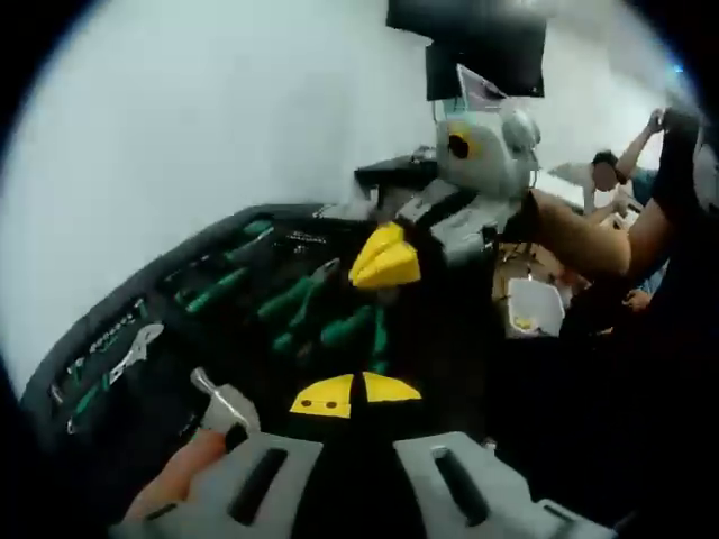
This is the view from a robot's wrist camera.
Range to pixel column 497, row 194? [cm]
15.1 centimetres.

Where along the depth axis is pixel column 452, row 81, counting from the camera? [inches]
28.3 inches.

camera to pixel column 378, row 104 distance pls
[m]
1.225 metres.

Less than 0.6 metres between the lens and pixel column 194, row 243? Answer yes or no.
Yes.

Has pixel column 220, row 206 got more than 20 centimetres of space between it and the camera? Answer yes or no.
Yes.

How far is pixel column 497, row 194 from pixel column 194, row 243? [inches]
21.6 inches.

